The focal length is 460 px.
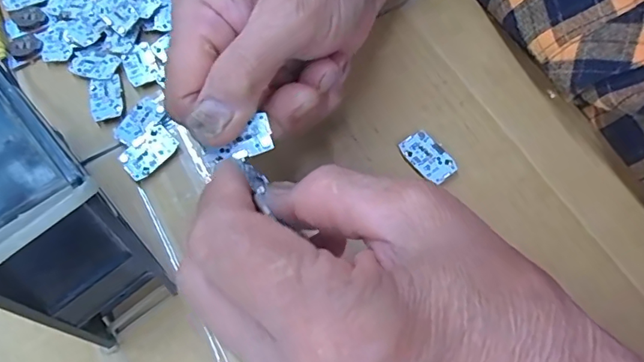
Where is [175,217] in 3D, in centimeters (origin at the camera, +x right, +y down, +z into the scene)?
(-7.6, 1.9, 24.0)

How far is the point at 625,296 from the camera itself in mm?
227

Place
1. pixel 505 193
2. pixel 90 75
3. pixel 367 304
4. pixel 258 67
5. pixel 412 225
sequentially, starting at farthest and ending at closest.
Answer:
pixel 90 75
pixel 505 193
pixel 258 67
pixel 412 225
pixel 367 304

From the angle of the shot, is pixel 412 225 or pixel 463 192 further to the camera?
pixel 463 192

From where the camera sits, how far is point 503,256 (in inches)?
5.21

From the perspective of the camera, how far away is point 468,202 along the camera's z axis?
24.0 cm

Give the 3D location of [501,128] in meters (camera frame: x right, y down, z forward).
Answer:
(0.100, -0.029, 0.258)

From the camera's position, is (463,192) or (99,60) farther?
(99,60)

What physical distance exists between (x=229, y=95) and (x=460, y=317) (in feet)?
0.39

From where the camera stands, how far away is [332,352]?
102mm

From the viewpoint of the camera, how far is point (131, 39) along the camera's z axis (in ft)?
0.90

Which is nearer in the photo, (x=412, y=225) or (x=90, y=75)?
(x=412, y=225)

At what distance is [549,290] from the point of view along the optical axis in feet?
0.43

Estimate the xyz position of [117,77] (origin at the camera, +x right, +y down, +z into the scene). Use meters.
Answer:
(-0.118, -0.060, 0.267)

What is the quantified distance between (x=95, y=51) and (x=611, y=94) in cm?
27.7

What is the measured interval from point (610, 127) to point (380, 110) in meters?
0.12

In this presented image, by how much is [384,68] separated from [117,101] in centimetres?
15.5

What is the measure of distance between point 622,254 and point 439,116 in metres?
0.12

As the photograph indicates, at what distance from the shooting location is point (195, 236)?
0.423 ft

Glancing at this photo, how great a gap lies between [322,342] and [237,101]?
110 millimetres

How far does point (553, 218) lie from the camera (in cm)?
23.4

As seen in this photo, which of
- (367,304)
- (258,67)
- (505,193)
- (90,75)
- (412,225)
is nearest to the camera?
(367,304)

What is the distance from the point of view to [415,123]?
259 mm
